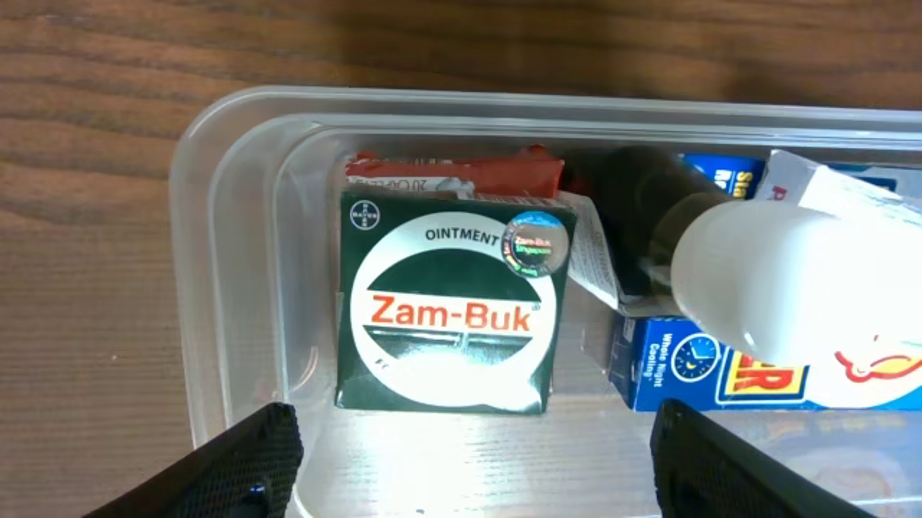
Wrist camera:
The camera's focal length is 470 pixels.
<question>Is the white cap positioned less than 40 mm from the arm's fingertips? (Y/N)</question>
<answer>N</answer>
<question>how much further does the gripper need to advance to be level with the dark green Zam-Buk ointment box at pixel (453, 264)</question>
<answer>41 mm</answer>
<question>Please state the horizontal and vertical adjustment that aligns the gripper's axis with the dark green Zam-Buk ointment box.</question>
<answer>left: 2 mm; up: 16 mm</answer>
